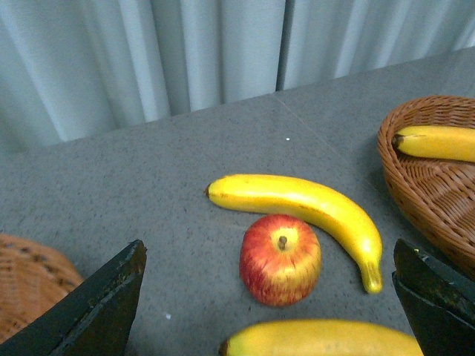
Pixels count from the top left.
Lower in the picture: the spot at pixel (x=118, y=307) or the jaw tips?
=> The spot at pixel (x=118, y=307)
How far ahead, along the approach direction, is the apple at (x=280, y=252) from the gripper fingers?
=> About 9.2 cm
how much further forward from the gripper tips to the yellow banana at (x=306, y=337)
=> About 4.7 cm
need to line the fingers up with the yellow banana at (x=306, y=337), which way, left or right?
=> Right
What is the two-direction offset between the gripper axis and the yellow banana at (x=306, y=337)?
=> Right: 4.0 cm, down: 12.9 cm
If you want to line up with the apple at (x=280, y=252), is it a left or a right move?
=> Right
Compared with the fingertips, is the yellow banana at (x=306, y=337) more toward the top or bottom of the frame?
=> Bottom
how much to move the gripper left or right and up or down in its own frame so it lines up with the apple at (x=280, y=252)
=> Right: 2.4 cm, down: 9.0 cm
